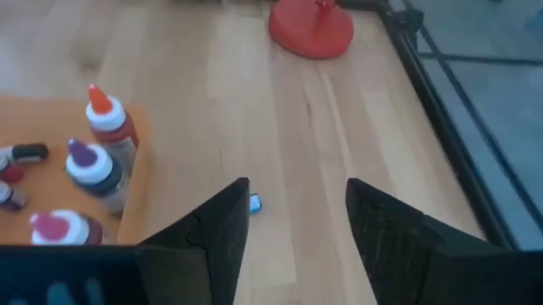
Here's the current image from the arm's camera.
To line the gripper up with the small bottle at pixel 110,119, it should move 14.4 cm to the left and 0.2 cm up.
The side-to-side move that centers the gripper on the orange tray at pixel 46,121 is 24.1 cm to the left.
The remaining forward travel before the fingers are even with the orange tray at pixel 46,121 is 17.5 cm.
